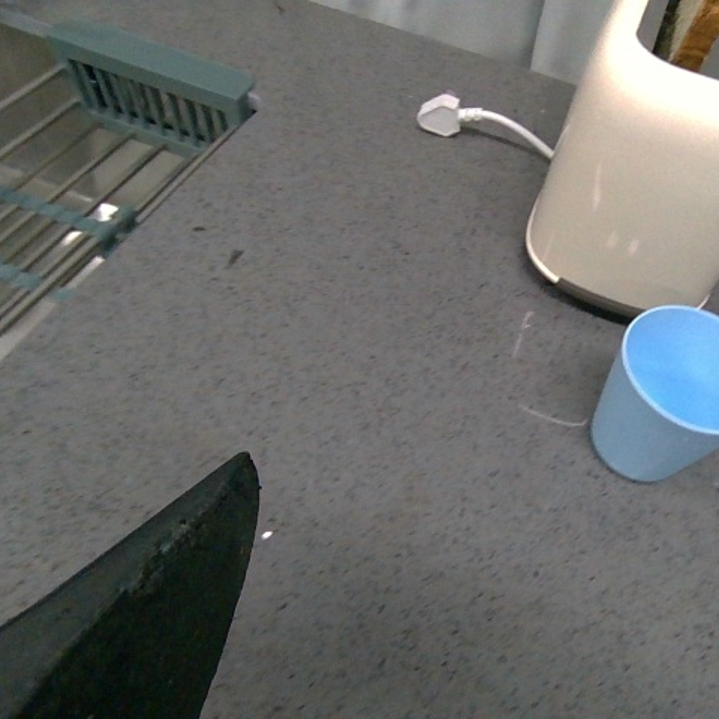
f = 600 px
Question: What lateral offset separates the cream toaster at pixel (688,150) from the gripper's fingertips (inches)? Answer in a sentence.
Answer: In the left-right direction, the cream toaster at pixel (688,150) is displaced from the claw by 4.6 inches to the right.

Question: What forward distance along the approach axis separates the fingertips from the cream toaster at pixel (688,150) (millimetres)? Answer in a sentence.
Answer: Along the tool axis, the cream toaster at pixel (688,150) sits beyond the tool tip by 248 millimetres.

